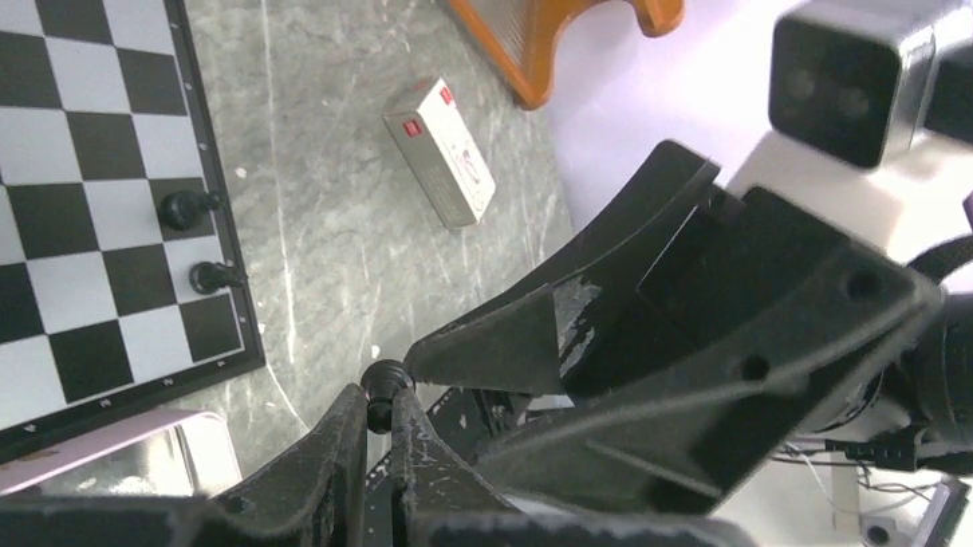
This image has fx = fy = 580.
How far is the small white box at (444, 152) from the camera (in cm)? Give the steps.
Real size: about 12.1 cm
Edges: (407, 89), (482, 218)
Apparent size = sqrt((482 - 407)^2 + (218 - 89)^2) = 149 px
Distance from the camera = focal length * real size / apparent size = 580 * 12.1 / 149 = 47.1 cm
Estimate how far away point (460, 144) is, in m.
0.48
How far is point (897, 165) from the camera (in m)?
0.17
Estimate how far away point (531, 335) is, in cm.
20.1
